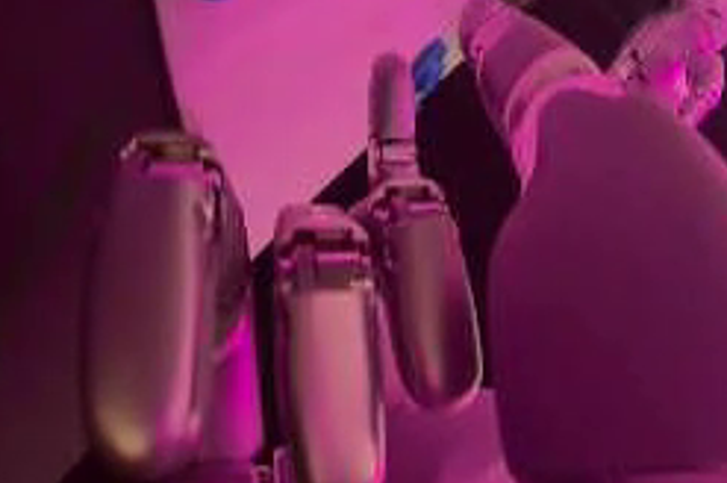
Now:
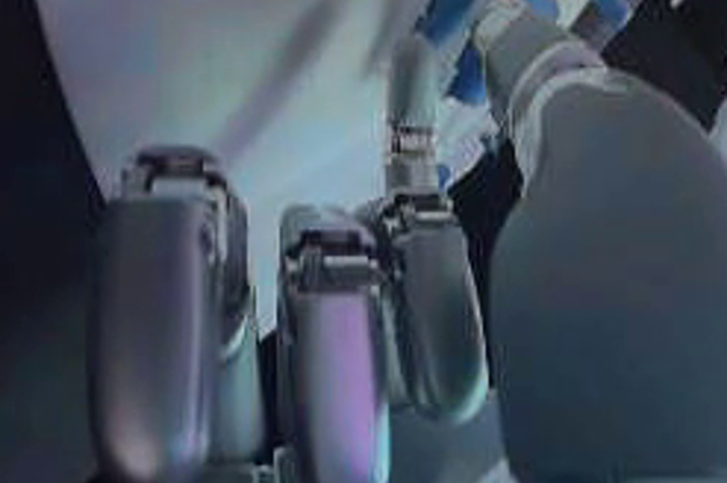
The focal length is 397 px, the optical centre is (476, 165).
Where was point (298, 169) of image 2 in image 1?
[321, 1]
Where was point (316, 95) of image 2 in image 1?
out of view
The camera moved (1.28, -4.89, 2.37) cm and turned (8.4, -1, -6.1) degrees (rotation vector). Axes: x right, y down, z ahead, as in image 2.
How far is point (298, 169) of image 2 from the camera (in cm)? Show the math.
Same point in image 1: (321, 1)
Lens distortion: too large to triangulate
Depth ≈ 17.6 cm
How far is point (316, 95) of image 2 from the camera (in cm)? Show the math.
Same point in image 1: out of view, so can't triangulate
Depth ≈ 14.7 cm
